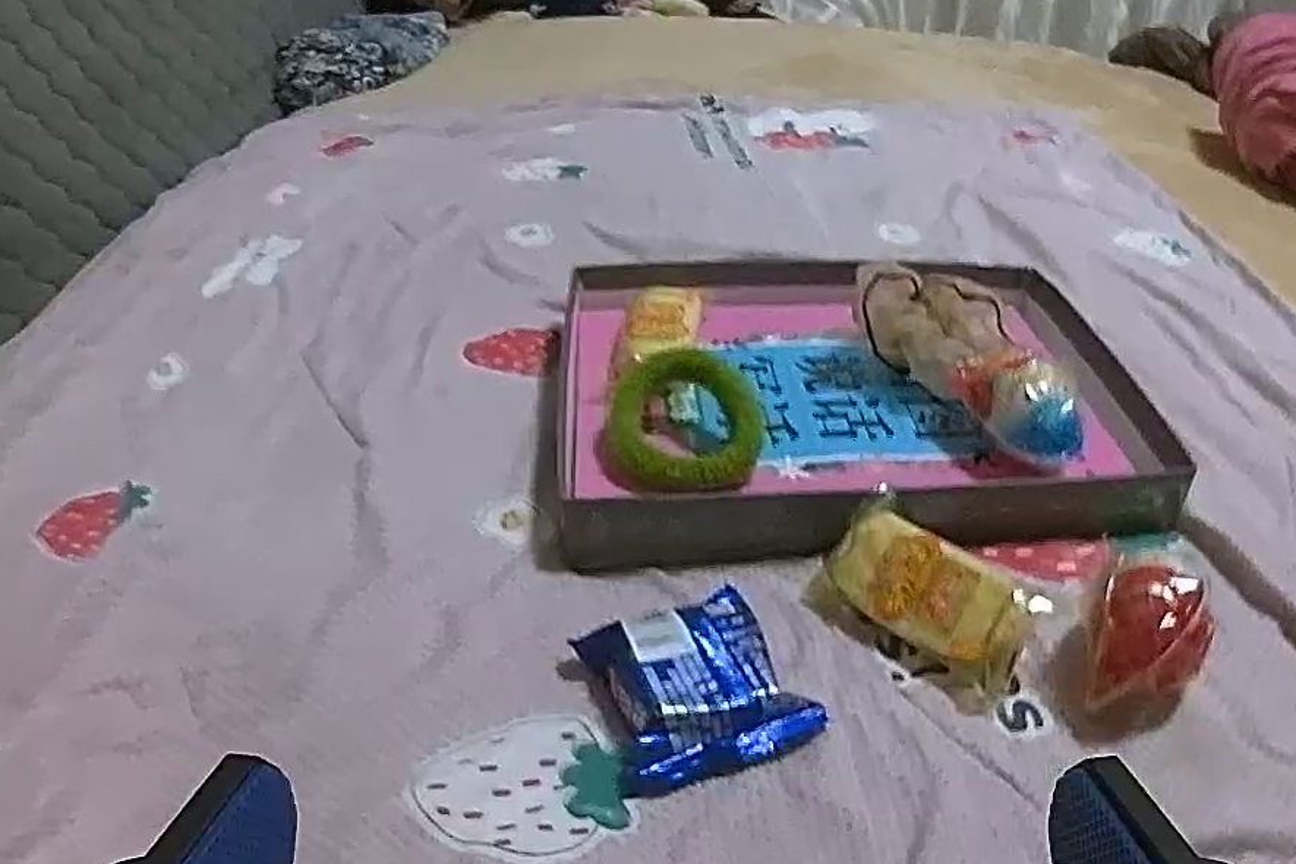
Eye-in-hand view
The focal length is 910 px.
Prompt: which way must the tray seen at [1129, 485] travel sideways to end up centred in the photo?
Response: Left.

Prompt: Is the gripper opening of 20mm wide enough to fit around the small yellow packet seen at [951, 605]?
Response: No.

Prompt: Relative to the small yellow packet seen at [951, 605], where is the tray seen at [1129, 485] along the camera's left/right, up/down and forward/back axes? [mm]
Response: Right by 110mm / up by 46mm / forward by 62mm.

